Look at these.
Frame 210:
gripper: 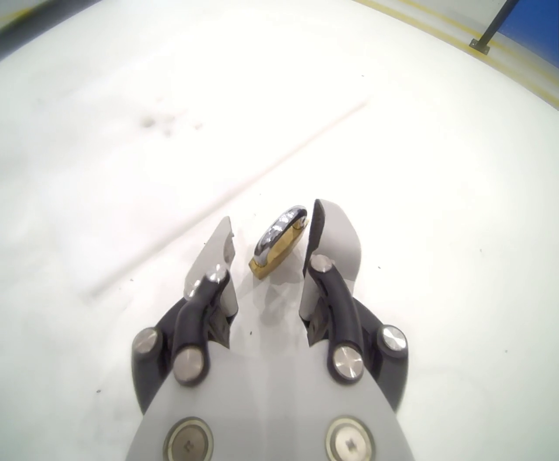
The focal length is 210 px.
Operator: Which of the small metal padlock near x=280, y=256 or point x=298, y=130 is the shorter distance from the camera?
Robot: the small metal padlock near x=280, y=256
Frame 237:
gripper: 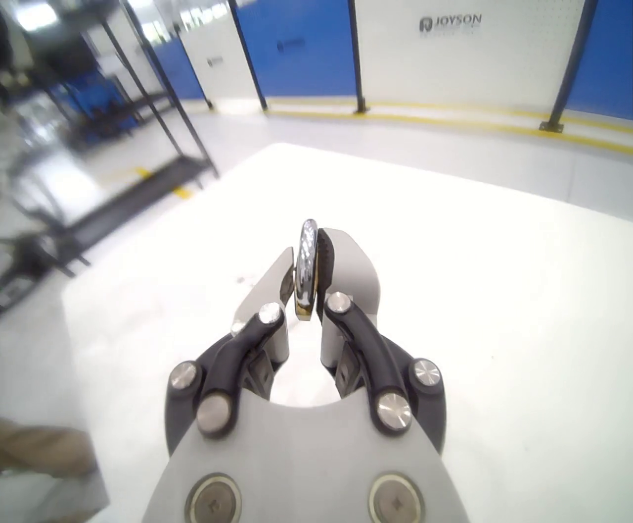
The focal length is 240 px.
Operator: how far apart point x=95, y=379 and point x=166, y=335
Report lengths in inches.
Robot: approx. 4.1 inches
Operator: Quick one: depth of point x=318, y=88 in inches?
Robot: approx. 95.9 inches
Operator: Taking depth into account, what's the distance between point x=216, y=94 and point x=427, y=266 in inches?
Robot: approx. 165.8 inches
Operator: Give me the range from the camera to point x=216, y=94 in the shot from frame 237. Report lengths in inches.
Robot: approx. 134.8 inches
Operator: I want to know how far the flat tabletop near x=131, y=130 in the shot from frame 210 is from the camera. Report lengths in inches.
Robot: approx. 7.6 inches
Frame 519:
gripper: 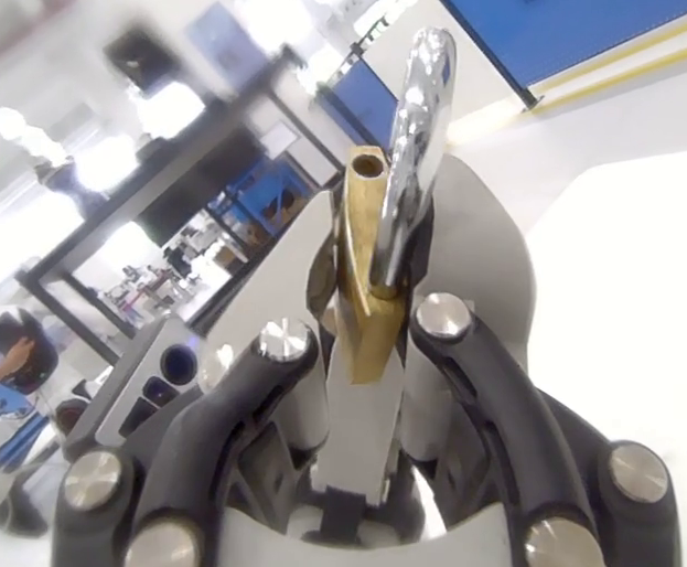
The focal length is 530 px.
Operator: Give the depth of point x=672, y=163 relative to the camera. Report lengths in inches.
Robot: approx. 21.1 inches
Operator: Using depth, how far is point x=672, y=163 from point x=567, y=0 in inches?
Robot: approx. 98.6 inches
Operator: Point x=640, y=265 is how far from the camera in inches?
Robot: approx. 18.4 inches
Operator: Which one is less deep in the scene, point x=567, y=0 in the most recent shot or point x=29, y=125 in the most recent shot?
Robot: point x=567, y=0 in the most recent shot
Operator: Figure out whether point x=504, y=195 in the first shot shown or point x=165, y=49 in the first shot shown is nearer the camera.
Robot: point x=504, y=195 in the first shot shown
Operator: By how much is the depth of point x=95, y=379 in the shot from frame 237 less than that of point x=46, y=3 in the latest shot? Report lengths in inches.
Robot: 138.8 inches
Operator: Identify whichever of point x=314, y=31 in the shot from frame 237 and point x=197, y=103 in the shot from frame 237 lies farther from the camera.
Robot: point x=197, y=103 in the shot from frame 237
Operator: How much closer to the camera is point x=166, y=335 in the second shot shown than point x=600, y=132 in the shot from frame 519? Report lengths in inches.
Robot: 78.8 inches
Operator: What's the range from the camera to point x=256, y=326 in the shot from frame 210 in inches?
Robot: approx. 5.4 inches
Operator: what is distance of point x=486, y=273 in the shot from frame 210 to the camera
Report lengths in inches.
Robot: approx. 6.0 inches
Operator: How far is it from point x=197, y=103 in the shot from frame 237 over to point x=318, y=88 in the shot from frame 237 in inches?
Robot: approx. 95.4 inches
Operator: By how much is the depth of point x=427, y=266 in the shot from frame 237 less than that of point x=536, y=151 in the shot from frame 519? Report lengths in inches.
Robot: 97.2 inches
